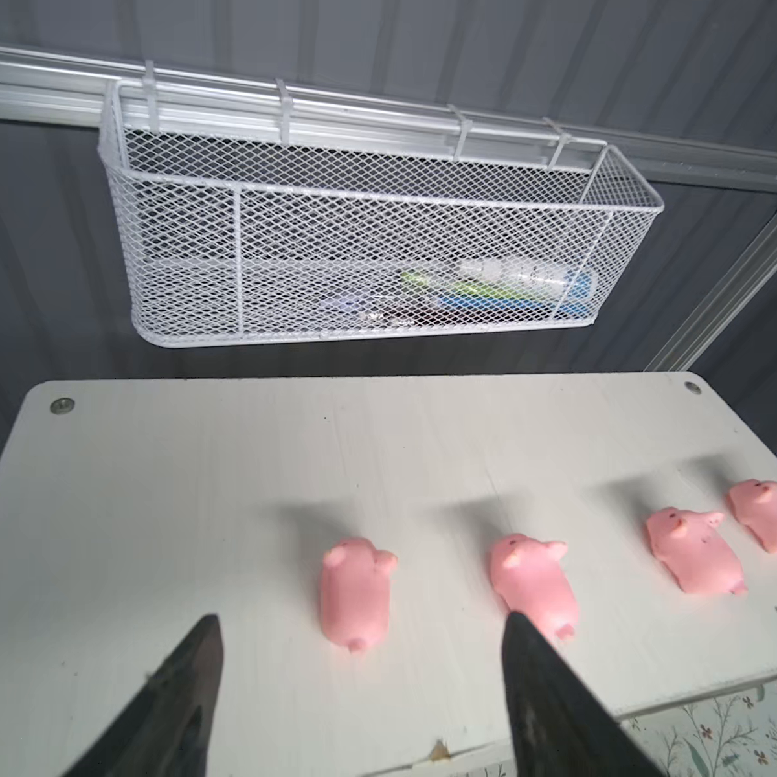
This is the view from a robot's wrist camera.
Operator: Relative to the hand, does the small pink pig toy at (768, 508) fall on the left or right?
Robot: right
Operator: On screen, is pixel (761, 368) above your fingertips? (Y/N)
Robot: Y
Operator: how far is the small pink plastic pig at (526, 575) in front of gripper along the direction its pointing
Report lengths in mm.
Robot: approximately 83 millimeters
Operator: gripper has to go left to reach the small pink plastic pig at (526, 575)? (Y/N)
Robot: N
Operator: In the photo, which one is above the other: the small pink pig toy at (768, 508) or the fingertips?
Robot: the small pink pig toy at (768, 508)
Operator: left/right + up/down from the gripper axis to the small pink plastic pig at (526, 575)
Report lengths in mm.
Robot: right 79 millimeters, then down 77 millimeters
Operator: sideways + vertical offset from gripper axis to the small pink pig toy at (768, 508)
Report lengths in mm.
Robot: right 246 millimeters, then down 89 millimeters
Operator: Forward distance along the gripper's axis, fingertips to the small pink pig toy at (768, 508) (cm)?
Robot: approximately 13.9 centimeters
